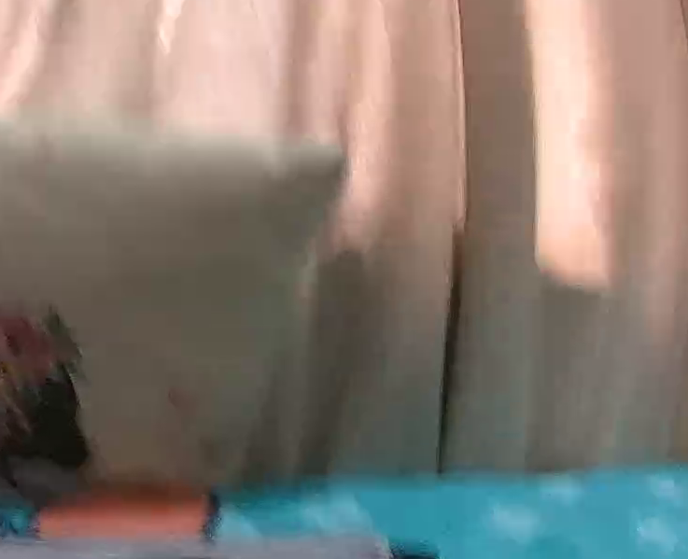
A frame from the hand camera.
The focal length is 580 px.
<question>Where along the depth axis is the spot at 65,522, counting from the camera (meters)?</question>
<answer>0.343 m.</answer>
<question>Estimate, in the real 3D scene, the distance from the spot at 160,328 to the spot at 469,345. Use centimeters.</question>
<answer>26.2 cm.</answer>
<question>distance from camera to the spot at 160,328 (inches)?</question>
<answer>13.5 in.</answer>
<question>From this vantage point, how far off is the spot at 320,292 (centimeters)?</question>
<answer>43.8 cm.</answer>
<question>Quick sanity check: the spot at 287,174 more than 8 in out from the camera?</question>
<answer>Yes.</answer>
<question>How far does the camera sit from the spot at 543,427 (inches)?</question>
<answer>21.0 in.</answer>
